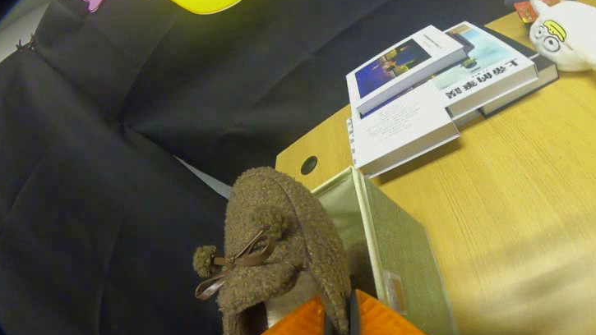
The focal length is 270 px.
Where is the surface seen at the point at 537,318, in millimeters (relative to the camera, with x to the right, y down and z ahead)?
(249, 183, 154)

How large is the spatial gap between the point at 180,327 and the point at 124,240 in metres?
0.323

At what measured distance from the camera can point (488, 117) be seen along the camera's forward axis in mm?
338

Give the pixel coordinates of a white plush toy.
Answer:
(578,35)

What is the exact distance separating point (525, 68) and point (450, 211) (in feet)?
0.893

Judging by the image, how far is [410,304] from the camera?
0.177m

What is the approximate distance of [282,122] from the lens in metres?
0.843

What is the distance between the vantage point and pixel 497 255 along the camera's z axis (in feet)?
0.783

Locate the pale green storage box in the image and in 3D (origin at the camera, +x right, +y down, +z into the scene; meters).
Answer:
[405, 261], at (0.097, 0.099, 0.219)

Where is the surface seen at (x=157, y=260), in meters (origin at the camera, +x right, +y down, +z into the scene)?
(-0.432, 0.300, 0.682)

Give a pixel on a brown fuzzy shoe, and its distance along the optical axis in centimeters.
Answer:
[272,245], 13.8 centimeters

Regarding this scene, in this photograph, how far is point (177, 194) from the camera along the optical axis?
0.864m

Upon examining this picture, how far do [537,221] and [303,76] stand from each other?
0.679 meters

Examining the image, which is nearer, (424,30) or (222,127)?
(424,30)

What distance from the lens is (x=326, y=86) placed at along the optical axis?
0.742 metres

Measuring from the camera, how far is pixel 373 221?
0.691 ft

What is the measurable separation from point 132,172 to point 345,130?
2.242 feet

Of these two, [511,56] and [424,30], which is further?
[424,30]

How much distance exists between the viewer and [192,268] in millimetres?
750

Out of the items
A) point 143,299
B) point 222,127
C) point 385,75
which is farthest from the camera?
point 222,127

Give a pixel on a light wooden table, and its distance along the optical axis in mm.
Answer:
[573,213], 182 mm
